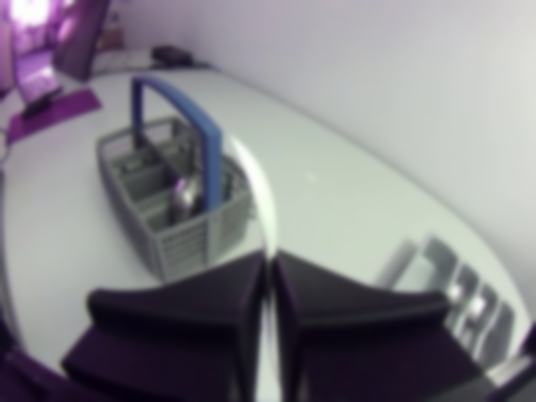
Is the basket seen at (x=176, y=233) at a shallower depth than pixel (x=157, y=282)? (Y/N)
Y.
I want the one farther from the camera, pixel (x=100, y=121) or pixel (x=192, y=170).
pixel (x=100, y=121)
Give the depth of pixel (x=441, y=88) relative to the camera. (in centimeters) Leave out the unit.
48.3
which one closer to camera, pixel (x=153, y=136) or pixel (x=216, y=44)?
pixel (x=153, y=136)
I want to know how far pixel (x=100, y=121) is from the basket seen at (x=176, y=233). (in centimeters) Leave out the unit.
54.5
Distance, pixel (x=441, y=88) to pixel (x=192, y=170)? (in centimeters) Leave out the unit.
61.1
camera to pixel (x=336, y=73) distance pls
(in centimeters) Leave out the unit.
66.9
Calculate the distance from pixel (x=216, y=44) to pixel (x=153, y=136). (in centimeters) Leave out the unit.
79.4
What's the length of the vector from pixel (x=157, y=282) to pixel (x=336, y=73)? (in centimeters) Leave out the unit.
70.4
